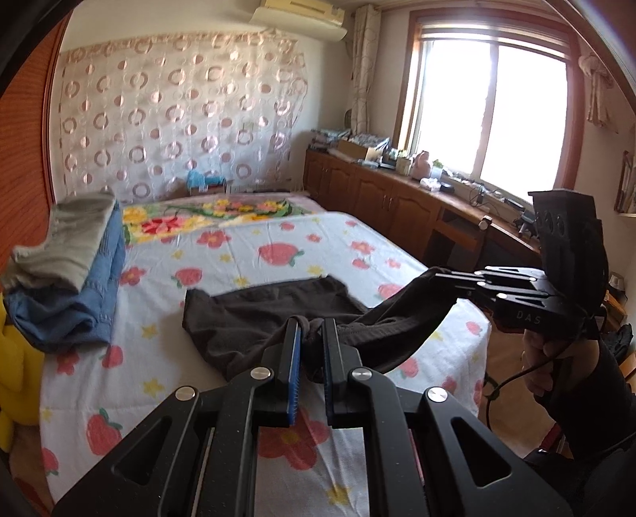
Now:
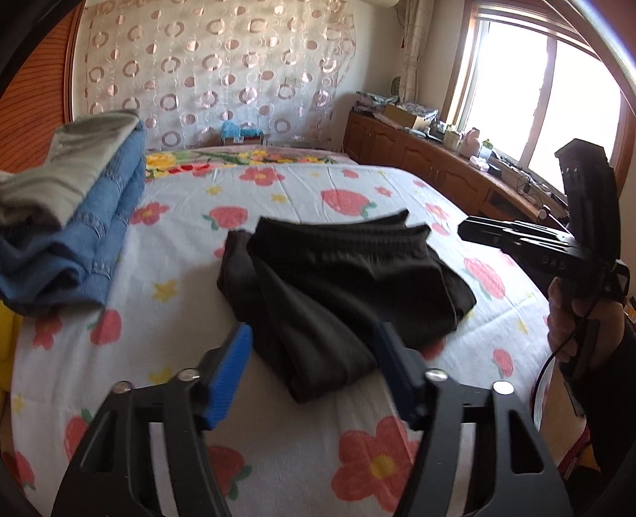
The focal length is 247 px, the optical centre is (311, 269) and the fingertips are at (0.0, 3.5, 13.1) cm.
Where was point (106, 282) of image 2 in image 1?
[109, 327]
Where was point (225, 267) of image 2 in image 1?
[185, 315]
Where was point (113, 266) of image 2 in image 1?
[112, 316]
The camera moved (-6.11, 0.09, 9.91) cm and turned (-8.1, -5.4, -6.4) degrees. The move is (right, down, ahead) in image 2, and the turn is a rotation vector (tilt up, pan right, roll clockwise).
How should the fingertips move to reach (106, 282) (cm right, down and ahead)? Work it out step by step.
Match in image 1: (109, 327)
Lens distortion: too large to triangulate
Estimated depth: about 15.9 cm
Right of the camera: about -17.8 cm
Down from the camera: about 1.2 cm
Offset = (right, down, depth) - fingertips = (-17.8, 1.2, 15.9) - (0.0, 3.5, 13.1) = (-17.8, -2.3, 2.8) cm
Is that point where the fingertips would close? no
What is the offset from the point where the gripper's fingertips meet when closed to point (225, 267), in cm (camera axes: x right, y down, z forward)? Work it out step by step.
Match in image 1: (185, 315)
Lens distortion: too large to triangulate
Estimated depth: about 18.6 cm
Right of the camera: about -6.8 cm
Down from the camera: about -0.1 cm
Offset = (right, down, depth) - fingertips = (-6.8, -0.1, 18.6) - (0.0, 3.5, 13.1) = (-6.8, -3.6, 5.5) cm
Is that point where the fingertips would close? no
